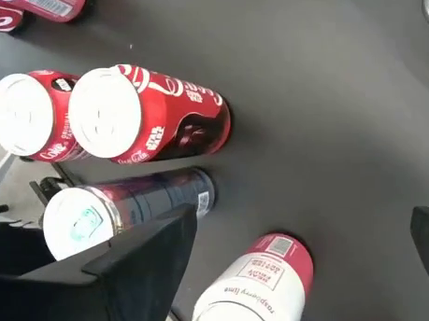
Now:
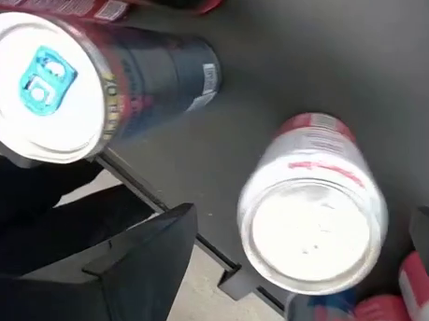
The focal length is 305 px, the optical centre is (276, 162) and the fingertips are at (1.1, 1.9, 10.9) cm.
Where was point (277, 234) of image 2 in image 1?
out of view
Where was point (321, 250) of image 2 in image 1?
out of view
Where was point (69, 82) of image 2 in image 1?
[98, 225]
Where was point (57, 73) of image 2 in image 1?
[92, 220]
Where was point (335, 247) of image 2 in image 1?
out of view
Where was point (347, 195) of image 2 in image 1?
[261, 319]
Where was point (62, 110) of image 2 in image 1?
[90, 240]
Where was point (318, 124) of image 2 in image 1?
[271, 250]
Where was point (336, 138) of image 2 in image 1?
[276, 267]
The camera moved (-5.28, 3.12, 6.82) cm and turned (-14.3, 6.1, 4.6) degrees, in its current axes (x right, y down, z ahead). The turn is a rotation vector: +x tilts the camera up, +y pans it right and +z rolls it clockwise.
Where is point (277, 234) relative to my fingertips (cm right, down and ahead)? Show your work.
In image 1: out of view, so can't triangulate
Depth ≈ 15.5 cm
Right of the camera = (x - centre x) · depth / focal length = (277 - 276) · 15.5 / 305 = 0.1 cm
Down from the camera = (y - centre y) · depth / focal length = (234 - 162) · 15.5 / 305 = 3.7 cm
Offset = (right, down, depth) - fingertips = (0.1, 3.7, 15.5) - (1.1, 1.9, 10.9) = (-1.0, 1.8, 4.6) cm
Is that point where the fingertips would close? no
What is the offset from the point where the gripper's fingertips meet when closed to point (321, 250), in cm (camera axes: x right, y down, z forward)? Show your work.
In image 1: out of view, so can't triangulate
Depth ≈ 15.8 cm
Right of the camera = (x - centre x) · depth / focal length = (321 - 276) · 15.8 / 305 = 2.3 cm
Down from the camera = (y - centre y) · depth / focal length = (250 - 162) · 15.8 / 305 = 4.6 cm
Offset = (right, down, depth) - fingertips = (2.3, 4.6, 15.8) - (1.1, 1.9, 10.9) = (1.2, 2.7, 4.9) cm
Is that point where the fingertips would close? no
